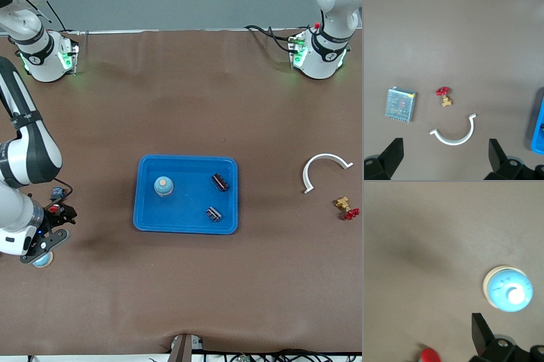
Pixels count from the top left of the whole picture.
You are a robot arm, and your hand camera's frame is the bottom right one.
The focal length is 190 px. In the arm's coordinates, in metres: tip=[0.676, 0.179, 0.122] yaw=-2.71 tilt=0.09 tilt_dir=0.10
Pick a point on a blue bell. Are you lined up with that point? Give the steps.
Blue bell: at (508, 288)
Going straight down, the gripper lands at: (428, 281)
Gap right in the picture ≈ 0.107 m
Gap up in the picture ≈ -0.001 m
Picture right, in the arm's axes = (cos(yaw), sin(yaw)) = (cos(-2.71), sin(-2.71)) = (-0.908, -0.418)
Picture up, in the arm's axes = (-sin(yaw), cos(yaw)) = (0.418, -0.908)
Move = gap right × picture right + gap up × picture up = 0.107 × (-0.908, -0.418) + (-0.001) × (0.418, -0.908) = (-0.098, -0.044) m
New position = tip + move = (0.676, 0.179) + (-0.098, -0.044) = (0.578, 0.135) m
Distance to move = √((-0.098)² + (-0.044)²) = 0.107 m
Lined up (within 0.02 m)? 0.107 ≥ 0.02, so no
